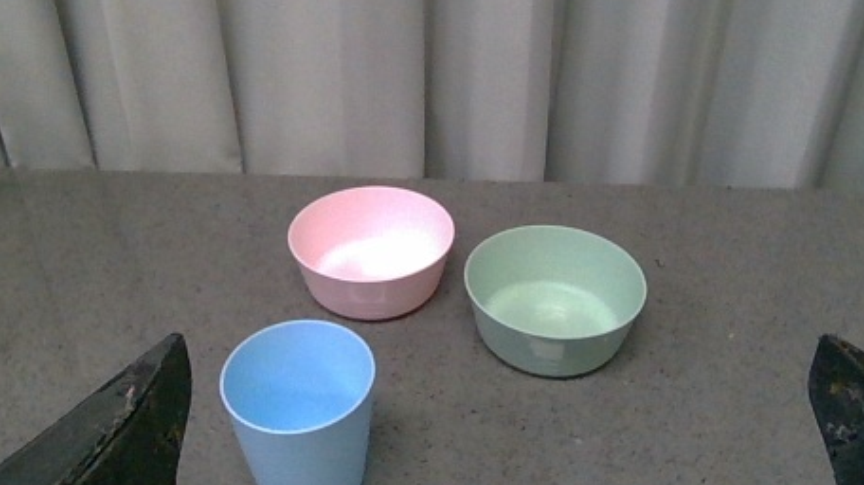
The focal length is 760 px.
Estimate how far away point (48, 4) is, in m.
0.639
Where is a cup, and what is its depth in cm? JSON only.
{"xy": [298, 379], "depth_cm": 41.5}
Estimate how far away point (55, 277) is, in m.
0.579
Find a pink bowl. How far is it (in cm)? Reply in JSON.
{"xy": [370, 247], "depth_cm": 59.8}
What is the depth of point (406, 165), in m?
0.713
